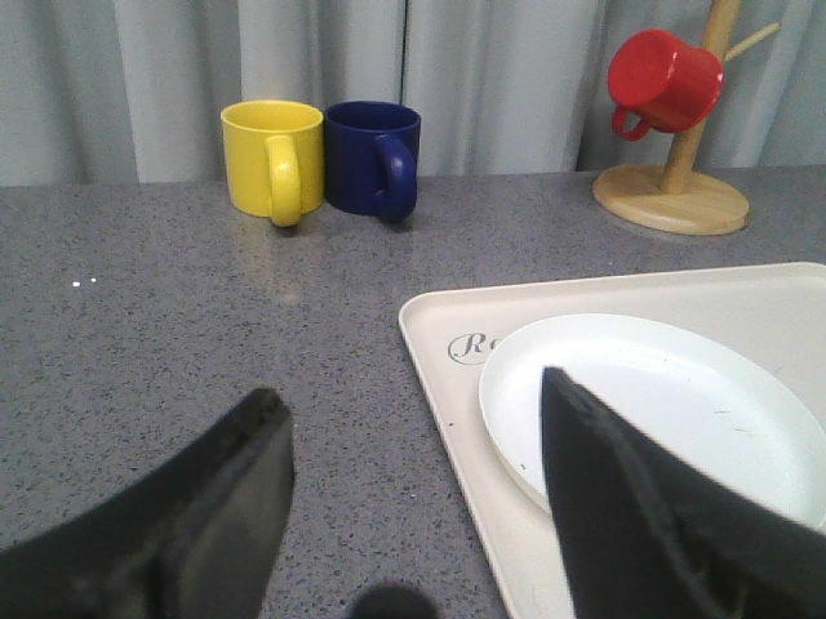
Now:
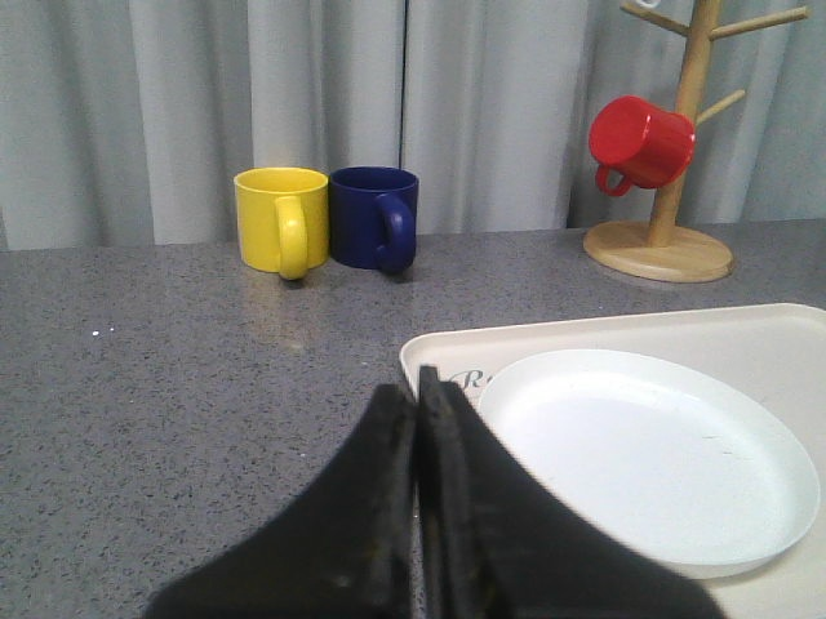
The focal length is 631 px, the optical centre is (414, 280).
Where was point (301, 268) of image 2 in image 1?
[294, 215]
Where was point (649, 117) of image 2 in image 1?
[675, 55]
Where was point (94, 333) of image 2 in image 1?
[75, 284]
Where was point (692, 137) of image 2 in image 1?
[719, 77]
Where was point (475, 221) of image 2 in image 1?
[480, 162]
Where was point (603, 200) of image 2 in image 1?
[615, 141]
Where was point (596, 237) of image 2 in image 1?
[607, 183]
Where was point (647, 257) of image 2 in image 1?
[660, 206]
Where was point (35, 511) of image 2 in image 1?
[13, 485]
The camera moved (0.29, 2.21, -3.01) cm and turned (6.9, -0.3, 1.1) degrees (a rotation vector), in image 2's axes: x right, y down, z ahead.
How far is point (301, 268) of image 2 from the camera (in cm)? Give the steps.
Match in image 1: (294, 215)
Lens distortion: small
Without the rotation = (294, 215) rotated by (-6.9, 0.3, -1.1) degrees = (298, 294)
Parallax in y = 294 - 268 = 26 px
Pixels from centre = 294 - 280 = 14 px
Depth = (focal length · move down - pixels from centre · move ahead) / parallax = (631 · 2.21 - 14 · (-3.01)) / 26 = (1394.51 - (-42.14)) / 26 = 1436.65 / 26 = 55.3 cm
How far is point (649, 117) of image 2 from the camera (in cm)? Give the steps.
Match in image 1: (675, 55)
Lens distortion: small
Without the rotation = (675, 55) rotated by (-6.9, 0.3, -1.1) degrees = (666, 132)
Parallax in x = 666 - 649 = 17 px
Pixels from centre = 666 - 414 = 252 px
Depth = (focal length · move right - pixels from centre · move ahead) / parallax = (631 · 0.29 - 252 · (-3.01)) / 17 = (182.99 - (-758.52)) / 17 = 941.51 / 17 = 55.4 cm
